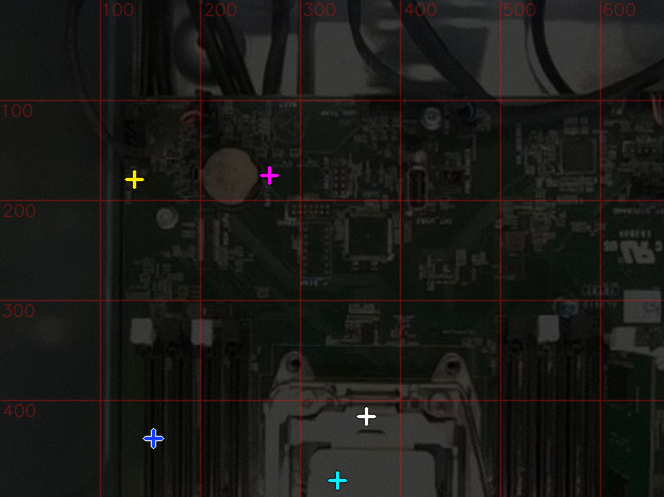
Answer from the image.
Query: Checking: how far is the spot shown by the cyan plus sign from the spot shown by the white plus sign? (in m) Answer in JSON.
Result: {"answer_m": 0.024}
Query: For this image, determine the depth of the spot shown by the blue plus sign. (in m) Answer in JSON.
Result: {"answer_m": 0.242}
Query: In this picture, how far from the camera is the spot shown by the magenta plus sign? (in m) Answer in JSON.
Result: {"answer_m": 0.248}
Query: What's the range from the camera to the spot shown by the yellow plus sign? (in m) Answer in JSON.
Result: {"answer_m": 0.251}
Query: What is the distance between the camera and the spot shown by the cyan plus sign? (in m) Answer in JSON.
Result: {"answer_m": 0.233}
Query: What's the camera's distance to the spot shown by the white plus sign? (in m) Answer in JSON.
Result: {"answer_m": 0.235}
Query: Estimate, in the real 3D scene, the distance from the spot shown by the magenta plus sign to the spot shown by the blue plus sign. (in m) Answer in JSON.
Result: {"answer_m": 0.102}
